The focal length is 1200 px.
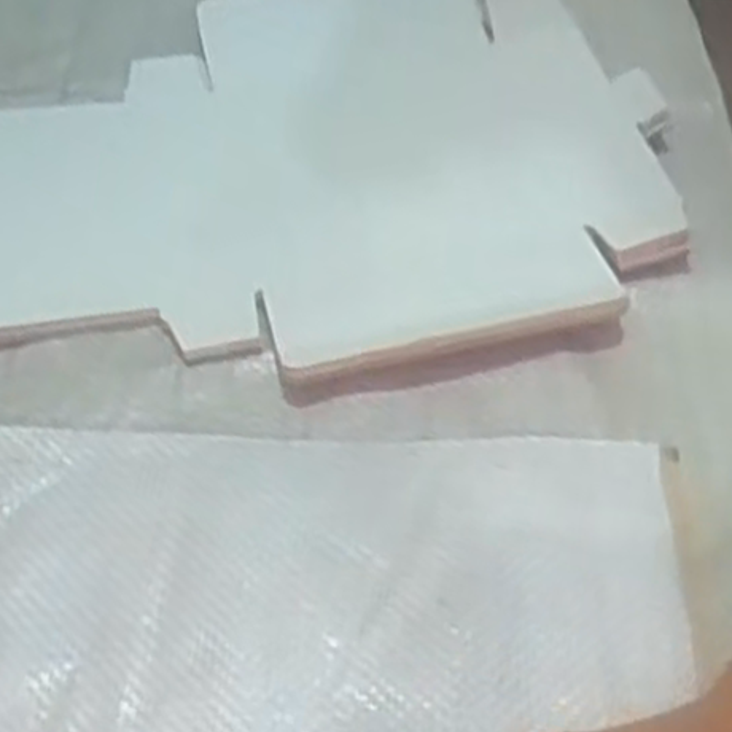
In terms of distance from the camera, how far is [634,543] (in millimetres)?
379

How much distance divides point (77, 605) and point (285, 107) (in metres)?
0.263

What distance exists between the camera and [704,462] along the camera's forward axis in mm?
410

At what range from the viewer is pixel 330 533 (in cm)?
38.5

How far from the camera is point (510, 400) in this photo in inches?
16.69

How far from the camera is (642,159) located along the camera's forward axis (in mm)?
496

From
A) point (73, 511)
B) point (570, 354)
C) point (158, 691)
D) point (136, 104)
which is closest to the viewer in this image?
point (158, 691)

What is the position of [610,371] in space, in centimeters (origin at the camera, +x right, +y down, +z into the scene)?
(8.8, 0.2, 43.6)

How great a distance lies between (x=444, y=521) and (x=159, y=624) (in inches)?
3.76

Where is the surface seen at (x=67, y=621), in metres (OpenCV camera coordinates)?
(-0.092, 0.079, 0.366)

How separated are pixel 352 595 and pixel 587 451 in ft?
0.314

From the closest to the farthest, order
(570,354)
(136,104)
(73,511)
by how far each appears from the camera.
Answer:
(73,511) → (570,354) → (136,104)

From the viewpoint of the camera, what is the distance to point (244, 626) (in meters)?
0.364

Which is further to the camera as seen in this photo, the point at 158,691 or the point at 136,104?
the point at 136,104

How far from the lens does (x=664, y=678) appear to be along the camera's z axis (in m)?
0.349

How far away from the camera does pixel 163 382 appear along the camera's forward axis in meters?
0.438

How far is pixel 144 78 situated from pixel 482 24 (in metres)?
0.157

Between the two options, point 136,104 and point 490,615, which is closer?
point 490,615

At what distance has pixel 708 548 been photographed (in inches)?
15.02

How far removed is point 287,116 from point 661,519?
0.259 meters

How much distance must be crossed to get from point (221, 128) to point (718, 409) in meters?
0.251

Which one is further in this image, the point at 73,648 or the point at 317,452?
the point at 317,452

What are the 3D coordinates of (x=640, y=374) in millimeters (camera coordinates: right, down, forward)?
(99, 3, 436)
